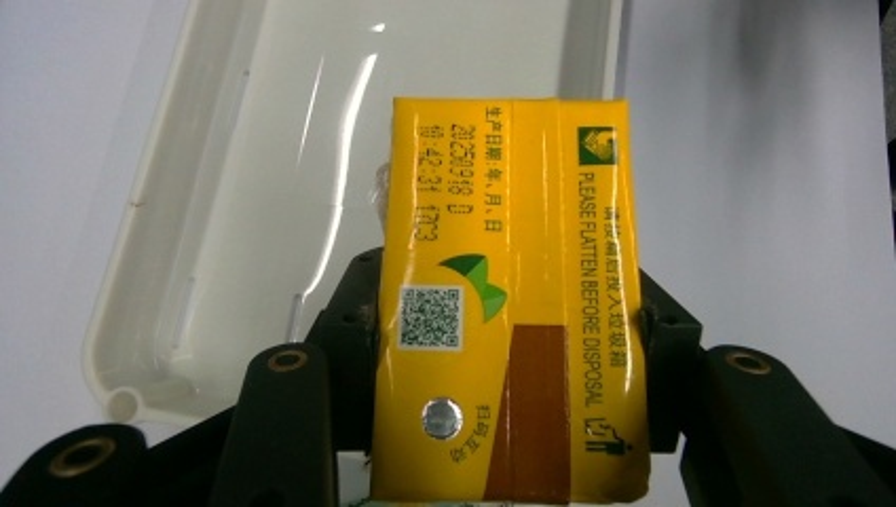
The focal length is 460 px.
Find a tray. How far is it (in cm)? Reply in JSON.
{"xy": [159, 180], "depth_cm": 21.2}
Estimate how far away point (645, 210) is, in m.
0.233
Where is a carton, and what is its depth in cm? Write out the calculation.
Pixel: (508, 317)
Endpoints: (379, 301), (641, 301)
Size in pixels = 641 - 379 = 262 px
True size ~ 4.4 cm
Distance from the camera = focal length * true size / size in pixels = 460 * 4.4 / 262 = 7.7 cm
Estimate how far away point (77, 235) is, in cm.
23.9
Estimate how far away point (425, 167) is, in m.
0.080
